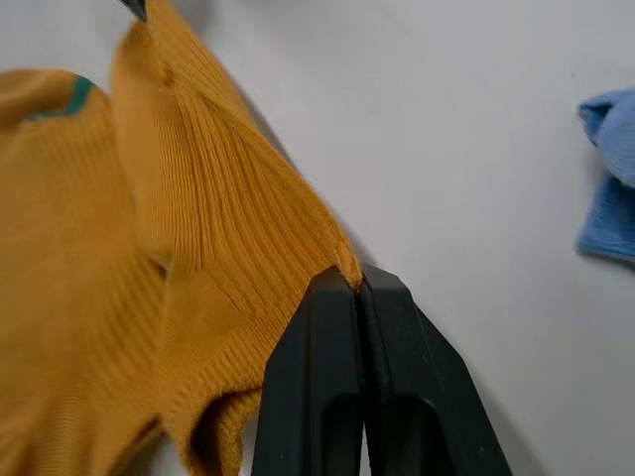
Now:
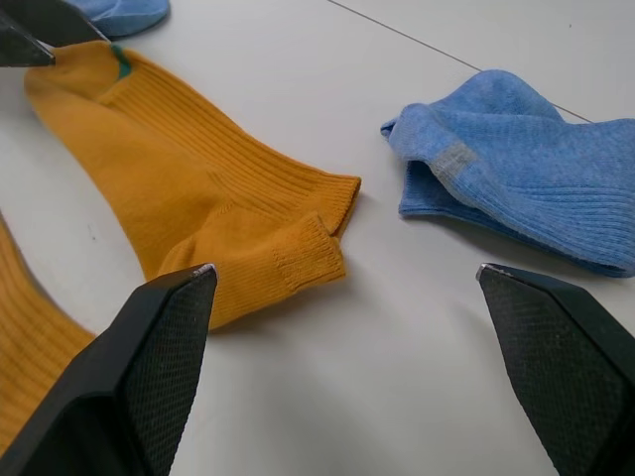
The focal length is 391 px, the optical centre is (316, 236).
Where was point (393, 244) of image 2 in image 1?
[553, 285]
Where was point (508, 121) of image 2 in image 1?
out of view
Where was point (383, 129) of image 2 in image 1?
[585, 108]
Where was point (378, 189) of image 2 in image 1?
[553, 203]
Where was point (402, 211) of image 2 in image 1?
[581, 245]
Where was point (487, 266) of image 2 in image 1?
on the gripper
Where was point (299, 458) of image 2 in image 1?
out of view
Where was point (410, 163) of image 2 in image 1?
[613, 176]
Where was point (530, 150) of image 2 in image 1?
out of view
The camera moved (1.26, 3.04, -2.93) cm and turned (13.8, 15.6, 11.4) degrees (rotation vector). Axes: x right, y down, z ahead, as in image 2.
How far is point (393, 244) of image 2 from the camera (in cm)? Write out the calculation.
Same point in image 1: (553, 285)
Lens distortion: small
With the camera's turn undone = (553, 285) rotated by (-13.8, -15.6, -11.4) degrees = (446, 338)
Parallax in y = 338 - 244 = 94 px
Pixels from centre = 338 - 236 = 102 px
Depth = (focal length · move down - pixels from centre · move ahead) / parallax = (391 · 3.04 - 102 · (-2.93)) / 94 = (1188.64 - (-298.86)) / 94 = 1487.5 / 94 = 15.8 cm
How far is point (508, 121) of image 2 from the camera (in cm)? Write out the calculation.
Same point in image 1: out of view, so can't triangulate
Estimated depth ≈ 17.7 cm
